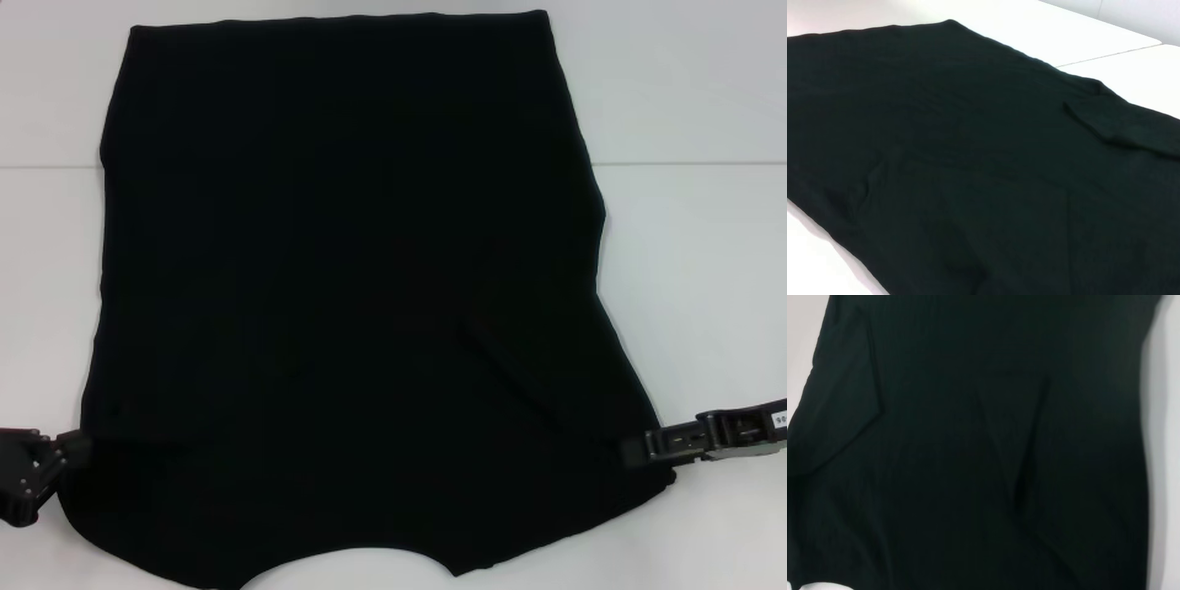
Q: How far is it from the shirt at (971, 443) over to pixel (865, 454)? [millimetres]
A: 145 mm
Q: What depth does the camera see pixel (804, 416) at? [millimetres]
A: 494 mm
Q: does the shirt at (971, 443) exceed 180 mm in distance from the camera
True or false?
A: true
Q: Which one is less deep in the scene, pixel (951, 348) or pixel (959, 550)?
A: pixel (959, 550)
Q: Does pixel (1088, 581) fall at a range of less than 100 mm from the camera? True or false?
A: false
Q: please estimate depth for pixel (865, 454)
[millimetres]
A: 385 mm
